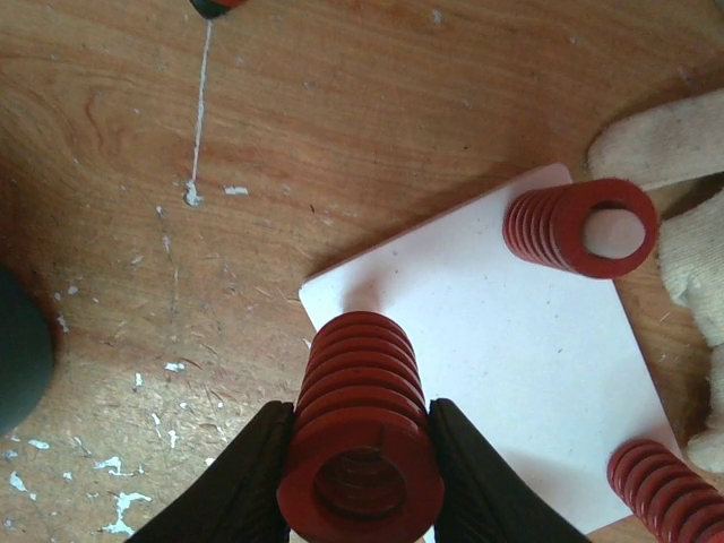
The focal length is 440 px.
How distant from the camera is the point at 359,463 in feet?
0.290

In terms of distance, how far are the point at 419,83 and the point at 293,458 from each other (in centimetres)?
15.8

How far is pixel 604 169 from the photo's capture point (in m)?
0.183

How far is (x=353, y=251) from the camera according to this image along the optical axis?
0.194m

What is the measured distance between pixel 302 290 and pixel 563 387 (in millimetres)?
119

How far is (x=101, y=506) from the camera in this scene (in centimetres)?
20.9

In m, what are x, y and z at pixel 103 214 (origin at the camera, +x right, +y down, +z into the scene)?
(-0.111, -0.024, 0.190)

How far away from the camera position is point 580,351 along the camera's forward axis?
0.607 ft

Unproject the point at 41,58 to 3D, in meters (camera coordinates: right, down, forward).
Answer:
(-0.132, -0.088, 0.181)

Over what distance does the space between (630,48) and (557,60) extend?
3.1 cm

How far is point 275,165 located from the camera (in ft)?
0.617

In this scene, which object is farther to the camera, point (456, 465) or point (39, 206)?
point (39, 206)

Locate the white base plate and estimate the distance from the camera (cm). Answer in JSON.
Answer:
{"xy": [509, 373], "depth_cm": 18.6}

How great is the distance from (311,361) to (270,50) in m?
0.137

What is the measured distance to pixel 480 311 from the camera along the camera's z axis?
7.17 inches

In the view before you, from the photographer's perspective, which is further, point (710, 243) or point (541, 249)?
point (710, 243)

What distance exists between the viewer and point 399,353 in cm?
10.8

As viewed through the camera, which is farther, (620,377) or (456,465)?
(620,377)
